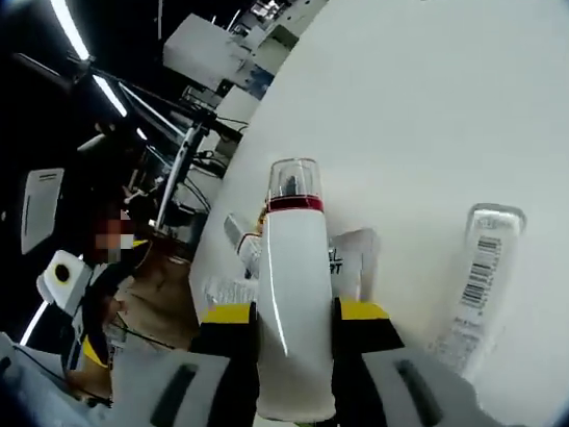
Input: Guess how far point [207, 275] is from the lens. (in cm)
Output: 38.9 centimeters
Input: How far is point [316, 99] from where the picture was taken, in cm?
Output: 26.8 centimeters
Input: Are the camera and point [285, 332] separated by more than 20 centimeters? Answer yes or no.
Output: no
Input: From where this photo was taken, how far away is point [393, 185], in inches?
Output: 5.1 inches
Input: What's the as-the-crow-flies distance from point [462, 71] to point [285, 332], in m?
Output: 0.204 meters
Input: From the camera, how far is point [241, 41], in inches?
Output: 112.6 inches
